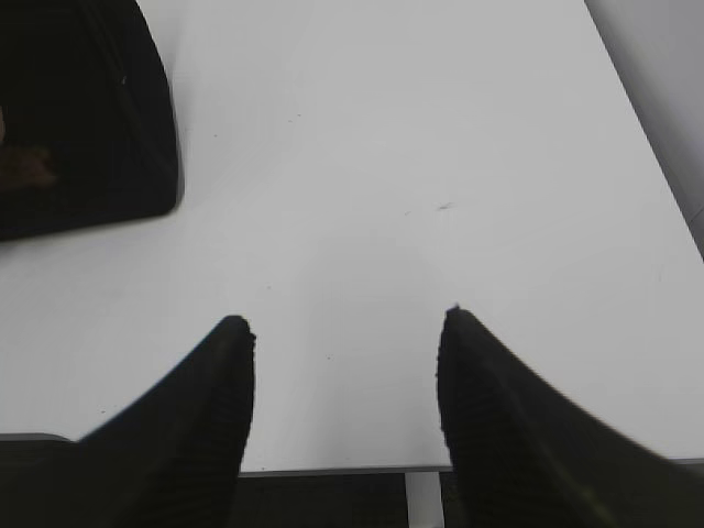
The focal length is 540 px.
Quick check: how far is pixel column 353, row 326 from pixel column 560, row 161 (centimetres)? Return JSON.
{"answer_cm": 22.4}
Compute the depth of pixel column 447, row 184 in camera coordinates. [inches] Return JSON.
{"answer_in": 16.9}
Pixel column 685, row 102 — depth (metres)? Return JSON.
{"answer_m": 0.473}
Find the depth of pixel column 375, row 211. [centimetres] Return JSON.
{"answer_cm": 41.4}
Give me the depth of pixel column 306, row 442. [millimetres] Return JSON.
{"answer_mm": 324}
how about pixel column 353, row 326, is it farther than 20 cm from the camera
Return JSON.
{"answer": true}
